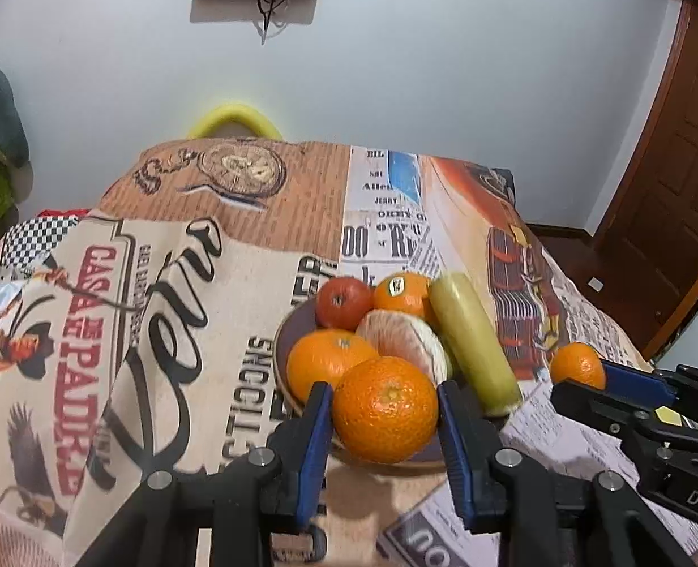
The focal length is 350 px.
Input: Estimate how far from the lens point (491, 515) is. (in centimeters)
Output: 5.8 centimeters
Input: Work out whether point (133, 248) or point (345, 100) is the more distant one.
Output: Point (345, 100)
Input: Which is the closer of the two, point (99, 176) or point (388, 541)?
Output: Point (388, 541)
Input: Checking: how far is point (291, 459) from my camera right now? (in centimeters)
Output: 7.8 centimeters
